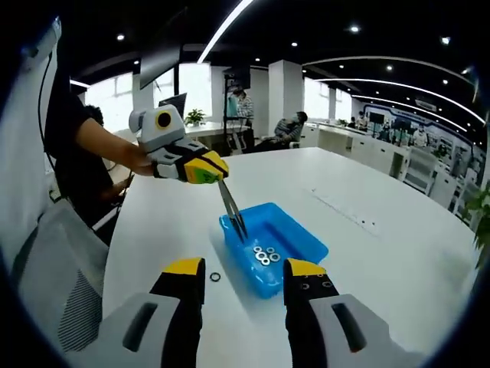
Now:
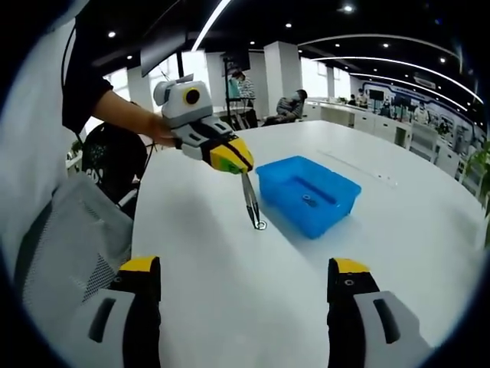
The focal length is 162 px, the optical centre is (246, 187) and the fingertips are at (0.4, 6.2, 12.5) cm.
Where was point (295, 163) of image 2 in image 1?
[268, 210]
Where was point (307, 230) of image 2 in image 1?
[259, 290]
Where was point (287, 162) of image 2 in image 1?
[260, 209]
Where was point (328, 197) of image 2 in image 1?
[295, 251]
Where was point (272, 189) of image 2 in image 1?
[236, 238]
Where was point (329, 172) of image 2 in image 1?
[299, 227]
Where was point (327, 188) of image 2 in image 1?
[295, 242]
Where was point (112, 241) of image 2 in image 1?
[89, 265]
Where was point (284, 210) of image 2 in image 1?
[242, 264]
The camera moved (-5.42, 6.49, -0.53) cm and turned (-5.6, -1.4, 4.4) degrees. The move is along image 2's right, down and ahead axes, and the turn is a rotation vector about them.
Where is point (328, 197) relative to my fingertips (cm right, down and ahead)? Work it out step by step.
Match in image 1: (295, 251)
Lens distortion: too large to triangulate
Depth ≈ 28.6 cm
Right of the camera ≈ 16.1 cm
Down from the camera ≈ 2.0 cm
Offset = (right, down, depth) - fingertips = (16.1, 2.0, 28.6) - (0.4, 6.2, 12.5) = (15.7, -4.2, 16.1) cm
Between the fingers? no
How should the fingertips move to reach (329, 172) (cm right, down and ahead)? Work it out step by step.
Match in image 1: (299, 227)
Lens distortion: too large to triangulate
Depth ≈ 27.9 cm
Right of the camera ≈ 15.9 cm
Down from the camera ≈ -2.9 cm
Offset = (right, down, depth) - fingertips = (15.9, -2.9, 27.9) - (0.4, 6.2, 12.5) = (15.5, -9.1, 15.4) cm
Between the fingers? no
